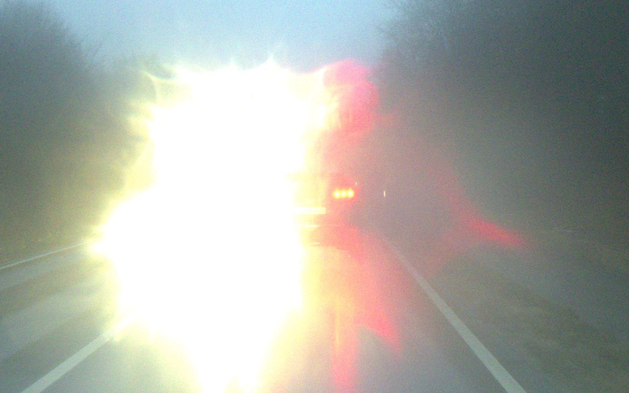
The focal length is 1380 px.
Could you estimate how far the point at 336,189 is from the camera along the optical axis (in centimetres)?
2146

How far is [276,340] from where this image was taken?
70.7ft

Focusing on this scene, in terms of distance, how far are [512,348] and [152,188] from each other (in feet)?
125

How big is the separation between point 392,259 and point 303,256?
4.58 feet

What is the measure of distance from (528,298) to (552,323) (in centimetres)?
210

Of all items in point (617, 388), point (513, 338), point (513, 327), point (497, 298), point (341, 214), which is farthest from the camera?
point (341, 214)

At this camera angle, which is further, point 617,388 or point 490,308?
point 490,308

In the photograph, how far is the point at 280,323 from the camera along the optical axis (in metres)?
21.5

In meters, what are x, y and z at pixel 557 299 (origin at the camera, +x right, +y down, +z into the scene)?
(2.79, 1.17, 15.85)

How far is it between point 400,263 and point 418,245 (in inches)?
16.1

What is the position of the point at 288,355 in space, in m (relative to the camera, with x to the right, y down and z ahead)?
(-0.40, 2.45, 21.47)

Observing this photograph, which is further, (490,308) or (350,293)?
(350,293)

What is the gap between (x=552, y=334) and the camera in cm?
1310

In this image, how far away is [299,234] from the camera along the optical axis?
846 inches

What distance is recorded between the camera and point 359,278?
21.5 m

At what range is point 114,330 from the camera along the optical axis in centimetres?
1285

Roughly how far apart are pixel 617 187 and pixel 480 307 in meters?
32.4

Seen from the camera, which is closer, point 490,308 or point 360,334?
point 490,308

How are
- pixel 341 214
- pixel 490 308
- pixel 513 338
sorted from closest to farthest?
1. pixel 513 338
2. pixel 490 308
3. pixel 341 214

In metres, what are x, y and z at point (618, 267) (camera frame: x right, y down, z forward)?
(5.11, 1.18, 23.17)

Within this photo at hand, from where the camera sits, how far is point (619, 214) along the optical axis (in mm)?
44150

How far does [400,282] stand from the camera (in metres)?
21.5

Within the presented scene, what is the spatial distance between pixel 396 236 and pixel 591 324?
28.1 feet
